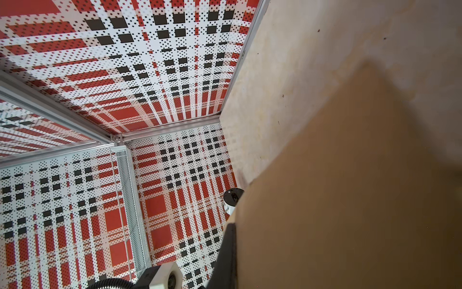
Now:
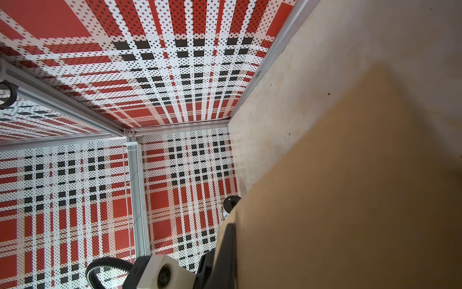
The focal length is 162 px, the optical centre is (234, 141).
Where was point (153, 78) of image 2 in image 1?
[135, 67]
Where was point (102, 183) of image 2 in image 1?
[91, 195]
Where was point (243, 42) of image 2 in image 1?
[225, 17]
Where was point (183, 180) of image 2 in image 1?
[179, 182]
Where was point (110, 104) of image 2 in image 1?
[91, 104]
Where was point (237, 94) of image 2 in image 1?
[225, 83]
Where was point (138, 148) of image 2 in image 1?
[128, 154]
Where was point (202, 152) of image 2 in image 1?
[196, 150]
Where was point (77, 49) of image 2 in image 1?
[46, 31]
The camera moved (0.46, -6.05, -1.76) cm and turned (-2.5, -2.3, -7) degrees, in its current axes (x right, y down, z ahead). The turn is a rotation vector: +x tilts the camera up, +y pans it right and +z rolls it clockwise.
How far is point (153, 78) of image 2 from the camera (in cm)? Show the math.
Same point in image 1: (135, 67)
Lens distortion: small
Corrected for the turn = (135, 67) rotated by (2.5, 2.3, 7) degrees = (152, 49)
Shift in y = 49 − 78 = -29 px
Pixels from centre = 49 − 141 = -92 px
Depth = (focal length × move down − pixels from centre × move ahead) ÷ shift = (162 × (-6.05) − (-92) × (-1.76)) ÷ (-29) = (-980.1 − 161.92) ÷ (-29) = -1142.02 ÷ (-29) = 39.4 cm
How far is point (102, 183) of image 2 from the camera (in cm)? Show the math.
Same point in image 1: (91, 195)
Lens distortion: small
Corrected for the turn = (91, 195) rotated by (2.5, 2.3, 7) degrees = (99, 169)
Shift in y = 169 − 183 = -14 px
Pixels from centre = 169 − 141 = 28 px
Depth = (focal length × move down − pixels from centre × move ahead) ÷ shift = (162 × (-6.05) − 28 × (-1.76)) ÷ (-14) = (-980.1 − (-49.28)) ÷ (-14) = -930.82 ÷ (-14) = 66.5 cm
